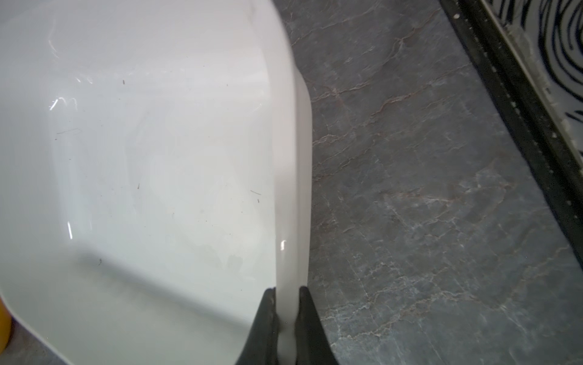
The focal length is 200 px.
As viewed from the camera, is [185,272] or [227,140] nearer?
[227,140]

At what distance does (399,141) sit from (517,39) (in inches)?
5.80

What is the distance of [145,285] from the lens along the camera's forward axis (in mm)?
190

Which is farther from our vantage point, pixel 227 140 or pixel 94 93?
pixel 94 93

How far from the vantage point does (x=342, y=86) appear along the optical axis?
19.8 centimetres

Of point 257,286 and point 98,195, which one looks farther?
point 98,195

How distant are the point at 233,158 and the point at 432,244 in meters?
0.165

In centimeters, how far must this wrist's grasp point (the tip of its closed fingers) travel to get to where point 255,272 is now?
7.0

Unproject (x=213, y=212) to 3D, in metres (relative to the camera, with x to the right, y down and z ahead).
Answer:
(-0.059, 0.023, 0.166)

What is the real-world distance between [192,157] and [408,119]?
185 mm

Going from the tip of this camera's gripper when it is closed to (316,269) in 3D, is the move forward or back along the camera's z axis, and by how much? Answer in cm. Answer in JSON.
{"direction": "forward", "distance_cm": 8.7}

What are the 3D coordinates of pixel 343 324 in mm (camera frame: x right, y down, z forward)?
(48, 111, 169)

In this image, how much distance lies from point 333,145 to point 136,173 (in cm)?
18.5

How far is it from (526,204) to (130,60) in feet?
1.029

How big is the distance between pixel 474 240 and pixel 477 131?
7.8cm

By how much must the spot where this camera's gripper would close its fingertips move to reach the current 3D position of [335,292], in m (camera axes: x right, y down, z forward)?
(0.042, 0.038, 0.080)

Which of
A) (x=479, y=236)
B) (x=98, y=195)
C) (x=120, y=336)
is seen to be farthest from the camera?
(x=98, y=195)

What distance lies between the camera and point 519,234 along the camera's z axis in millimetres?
142

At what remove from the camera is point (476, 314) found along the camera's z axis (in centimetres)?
14.4

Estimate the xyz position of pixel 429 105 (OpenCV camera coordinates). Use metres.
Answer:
(0.122, -0.060, 0.172)

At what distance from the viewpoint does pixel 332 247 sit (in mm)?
181

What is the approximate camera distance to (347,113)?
0.193 metres

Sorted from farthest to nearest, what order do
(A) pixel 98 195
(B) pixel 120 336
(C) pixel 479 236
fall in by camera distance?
(A) pixel 98 195, (B) pixel 120 336, (C) pixel 479 236

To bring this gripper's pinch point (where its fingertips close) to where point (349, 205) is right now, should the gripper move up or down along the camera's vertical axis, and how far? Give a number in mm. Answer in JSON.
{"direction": "up", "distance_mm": 31}

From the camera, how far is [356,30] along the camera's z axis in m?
0.202

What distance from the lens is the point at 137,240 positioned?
0.192 meters

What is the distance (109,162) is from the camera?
195 millimetres
